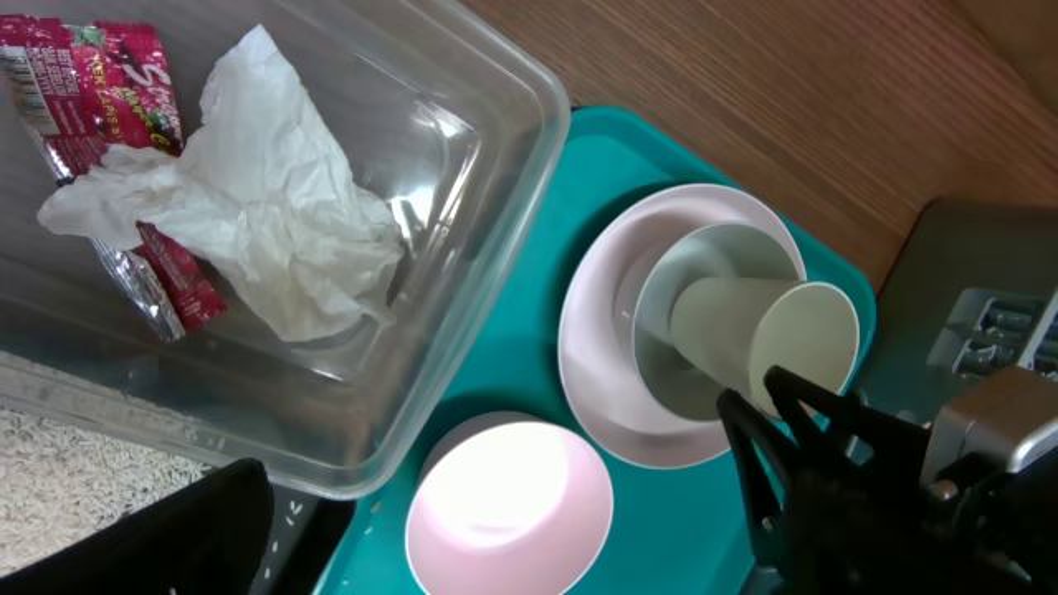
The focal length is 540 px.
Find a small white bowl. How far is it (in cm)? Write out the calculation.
Position in the image: (513, 503)
Endpoints: (412, 503), (612, 503)
Size in pixels = 612 - 412 = 200 px
Real size ≈ 11.5 cm
Depth = focal length × real size / size in pixels = 540 × 11.5 / 200 = 31.1 cm
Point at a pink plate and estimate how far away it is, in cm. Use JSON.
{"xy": [652, 438], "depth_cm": 36.4}
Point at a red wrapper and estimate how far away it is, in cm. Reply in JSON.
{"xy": [86, 71], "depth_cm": 22.0}
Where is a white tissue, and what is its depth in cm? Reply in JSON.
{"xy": [258, 200], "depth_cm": 24.0}
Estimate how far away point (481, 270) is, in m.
0.218
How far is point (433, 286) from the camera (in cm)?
30.4
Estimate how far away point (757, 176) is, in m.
0.366
